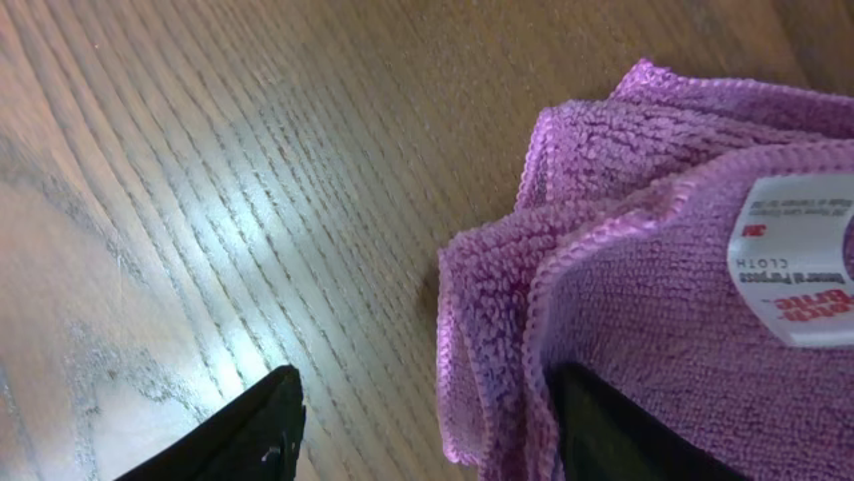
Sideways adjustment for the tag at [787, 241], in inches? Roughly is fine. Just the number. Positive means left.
-3

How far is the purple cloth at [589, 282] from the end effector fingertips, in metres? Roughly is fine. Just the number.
0.05

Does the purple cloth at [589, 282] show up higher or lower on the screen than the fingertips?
higher

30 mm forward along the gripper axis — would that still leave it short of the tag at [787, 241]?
no

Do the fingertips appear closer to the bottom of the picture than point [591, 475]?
no

